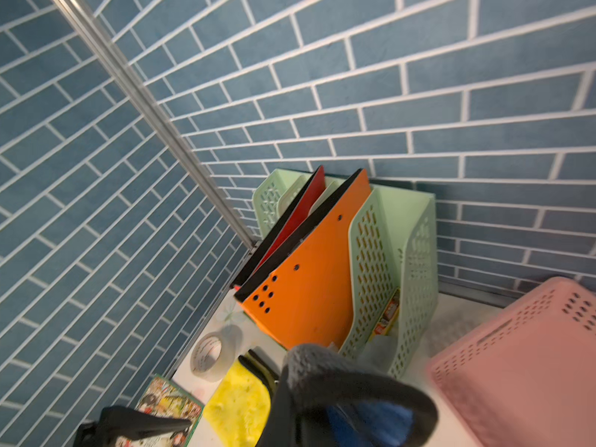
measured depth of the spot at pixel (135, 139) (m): 0.577
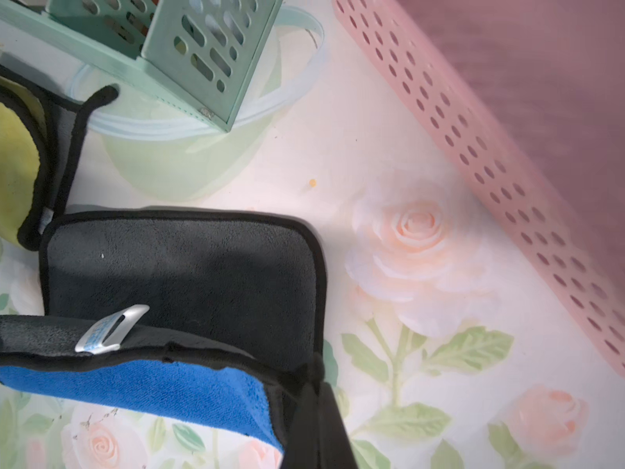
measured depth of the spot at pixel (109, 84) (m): 0.269
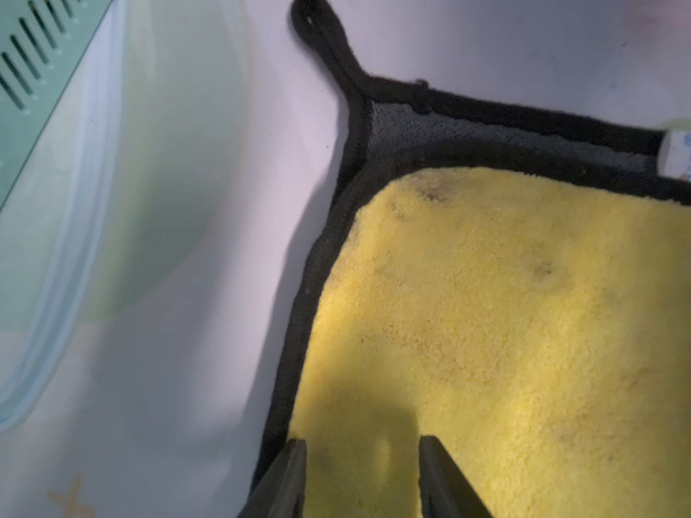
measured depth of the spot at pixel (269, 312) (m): 0.114
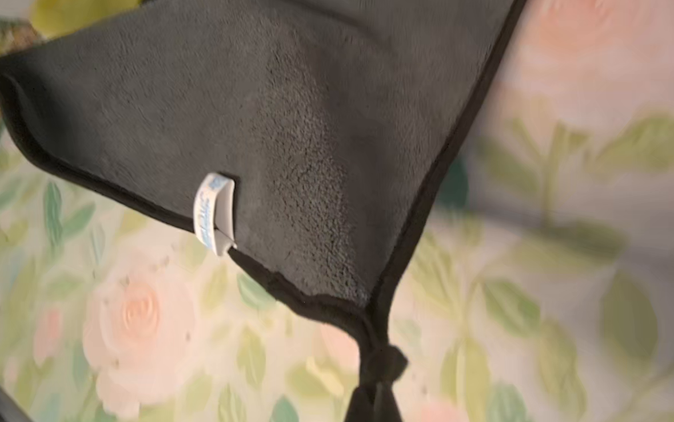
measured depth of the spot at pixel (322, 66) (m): 0.210
